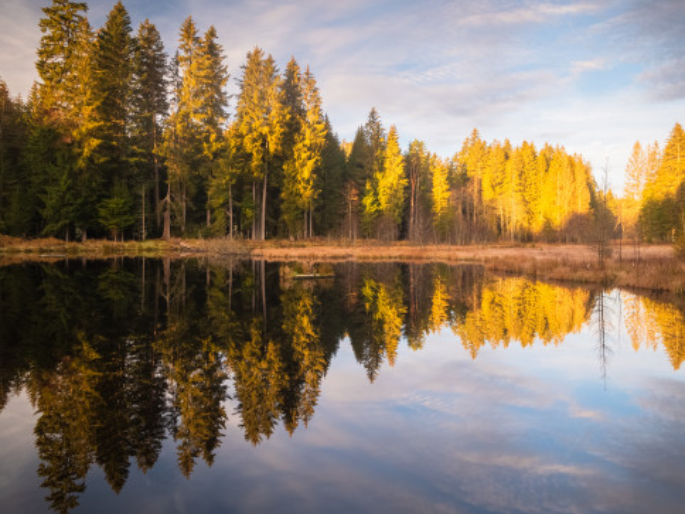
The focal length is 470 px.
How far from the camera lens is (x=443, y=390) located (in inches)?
365

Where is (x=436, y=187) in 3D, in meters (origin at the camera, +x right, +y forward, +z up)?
(14.19, 69.78, 10.45)

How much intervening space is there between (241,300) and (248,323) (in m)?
4.16

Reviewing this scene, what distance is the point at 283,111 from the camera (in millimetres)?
48936

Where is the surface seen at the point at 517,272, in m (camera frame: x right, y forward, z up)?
(12.25, 32.33, -1.07)

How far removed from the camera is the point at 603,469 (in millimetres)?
6013

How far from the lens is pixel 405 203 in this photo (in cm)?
6847

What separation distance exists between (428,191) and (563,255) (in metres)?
36.2

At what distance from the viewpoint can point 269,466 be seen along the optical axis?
610 cm

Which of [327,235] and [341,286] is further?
[327,235]

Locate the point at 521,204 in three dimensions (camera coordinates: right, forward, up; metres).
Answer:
(28.82, 74.07, 8.44)

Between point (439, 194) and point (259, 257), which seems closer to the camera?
point (259, 257)

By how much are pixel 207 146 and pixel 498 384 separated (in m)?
42.3

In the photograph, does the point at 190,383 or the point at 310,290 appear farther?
the point at 310,290

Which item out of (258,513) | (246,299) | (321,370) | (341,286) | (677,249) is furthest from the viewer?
(677,249)

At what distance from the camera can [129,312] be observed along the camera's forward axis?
15.7 metres

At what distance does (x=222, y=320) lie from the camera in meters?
14.7

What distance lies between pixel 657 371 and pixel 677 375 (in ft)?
1.45

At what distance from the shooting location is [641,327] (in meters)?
14.9

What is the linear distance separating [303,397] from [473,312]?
1029 centimetres

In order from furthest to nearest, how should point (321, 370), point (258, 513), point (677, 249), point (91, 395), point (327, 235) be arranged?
1. point (327, 235)
2. point (677, 249)
3. point (321, 370)
4. point (91, 395)
5. point (258, 513)

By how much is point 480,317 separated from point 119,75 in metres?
42.4

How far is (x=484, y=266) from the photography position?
36440 mm
